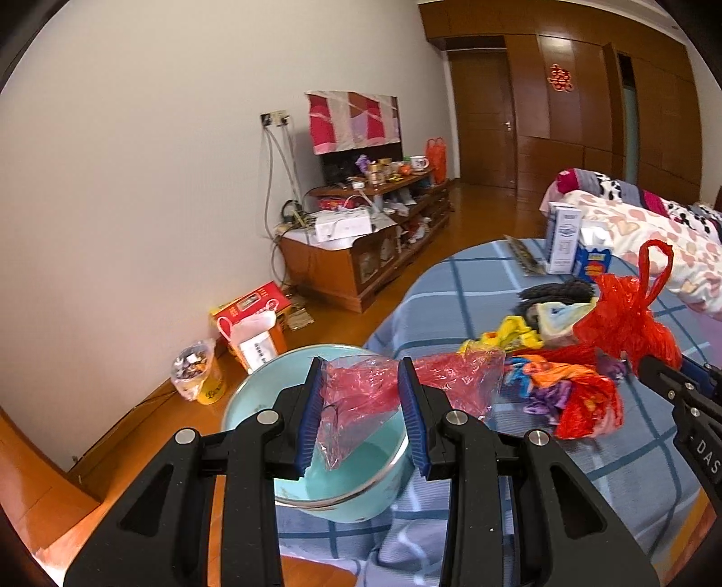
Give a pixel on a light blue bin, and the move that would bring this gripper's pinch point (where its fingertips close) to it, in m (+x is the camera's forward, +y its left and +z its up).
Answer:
(343, 479), offset (0.254, 0.029, -0.261)

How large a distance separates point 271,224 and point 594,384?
1.482m

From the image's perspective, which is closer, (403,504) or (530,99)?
(403,504)

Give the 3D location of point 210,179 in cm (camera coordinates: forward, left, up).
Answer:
(105.5, 68.9, 53.6)

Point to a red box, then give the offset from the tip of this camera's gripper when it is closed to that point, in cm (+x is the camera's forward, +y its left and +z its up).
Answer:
[248, 312], offset (99.4, 48.2, -2.9)

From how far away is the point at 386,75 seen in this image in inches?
74.80

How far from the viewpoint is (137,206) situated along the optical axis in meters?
0.810

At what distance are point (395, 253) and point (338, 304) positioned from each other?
0.445 m

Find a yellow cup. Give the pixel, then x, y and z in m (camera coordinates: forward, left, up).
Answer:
[199,375], at (0.923, 0.632, -0.304)

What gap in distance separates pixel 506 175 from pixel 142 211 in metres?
3.975

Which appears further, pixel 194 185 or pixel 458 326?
pixel 194 185

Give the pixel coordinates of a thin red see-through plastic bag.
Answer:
[361,398]

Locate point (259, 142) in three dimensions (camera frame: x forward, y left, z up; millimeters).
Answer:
(1198, 520, 786)

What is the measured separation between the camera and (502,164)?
3176 mm

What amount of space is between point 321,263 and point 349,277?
157 mm

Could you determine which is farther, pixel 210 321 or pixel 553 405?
pixel 210 321

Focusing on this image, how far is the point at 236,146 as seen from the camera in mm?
1106

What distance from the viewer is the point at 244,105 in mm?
1058

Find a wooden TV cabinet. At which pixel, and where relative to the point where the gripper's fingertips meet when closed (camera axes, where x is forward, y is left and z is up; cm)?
[361, 258], offset (117.7, 0.0, 21.9)

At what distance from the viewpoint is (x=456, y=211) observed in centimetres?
264.5

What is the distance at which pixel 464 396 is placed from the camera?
13.2 centimetres

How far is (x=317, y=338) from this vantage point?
1.297 metres
